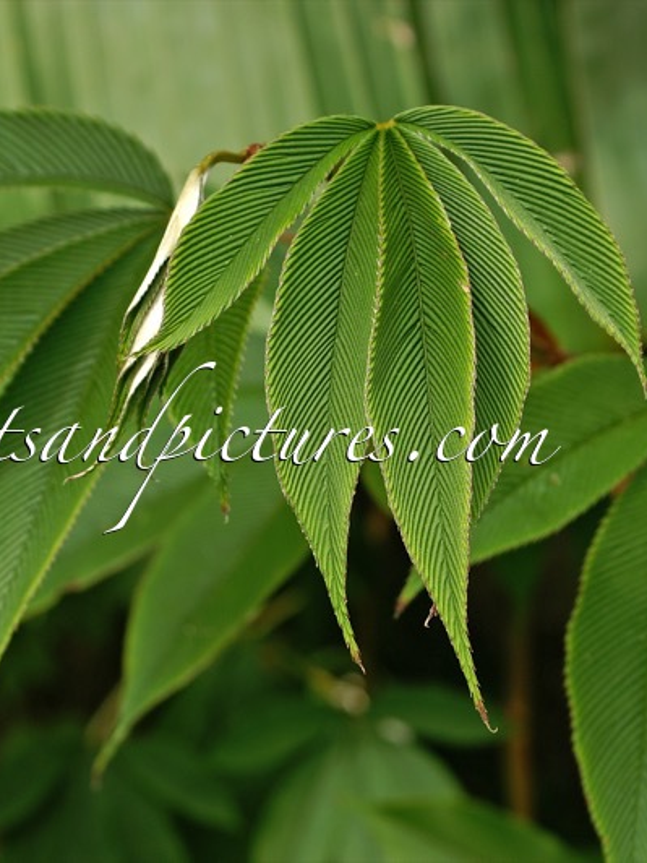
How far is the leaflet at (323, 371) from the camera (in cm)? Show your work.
Edge pixels: (371, 137), (352, 657)
True size ≈ 13.0 cm
Apparent size = √((371 − 352)² + (657 − 137)²) = 520 px
Focal length ≈ 2700 px
Depth = focal length × true size ÷ apparent size = 2700 × 13.0 ÷ 520 = 67.5 cm
